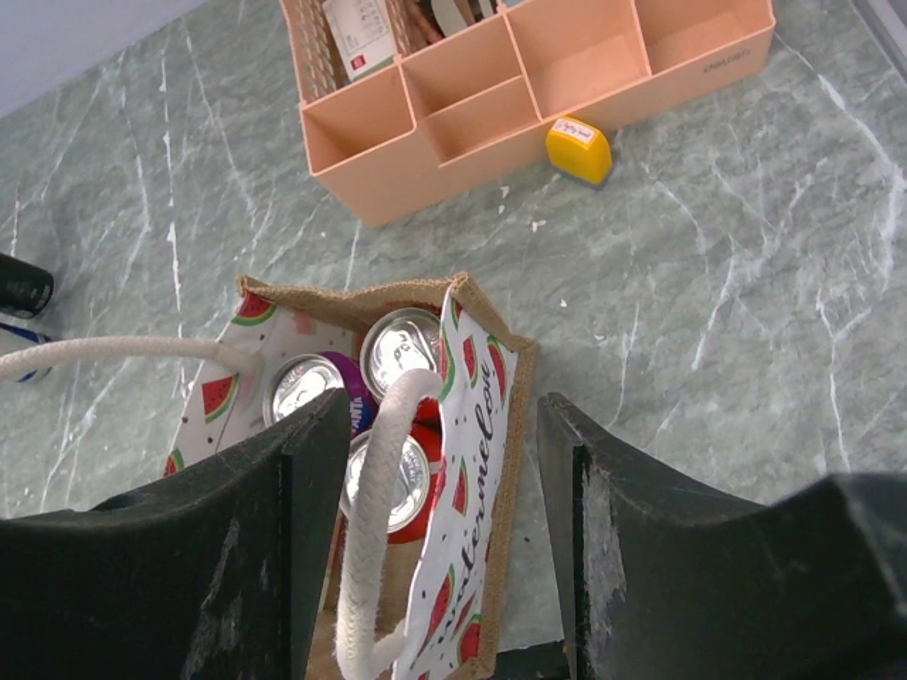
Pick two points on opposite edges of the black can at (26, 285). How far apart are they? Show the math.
Real span ~ 5.6 cm
Opposite edges: (26, 262), (26, 318)
Span in pixels = 318 - 262 = 56 px
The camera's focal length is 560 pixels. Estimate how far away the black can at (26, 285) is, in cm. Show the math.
Distance from the camera = focal length * real span / span in pixels = 560 * 5.6 / 56 = 56.0 cm
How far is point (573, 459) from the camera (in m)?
0.10
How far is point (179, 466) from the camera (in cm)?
30.1
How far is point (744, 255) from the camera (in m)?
0.37
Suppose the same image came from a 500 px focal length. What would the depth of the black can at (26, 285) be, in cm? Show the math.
Distance from the camera = focal length * real span / span in pixels = 500 * 5.6 / 56 = 50.0 cm
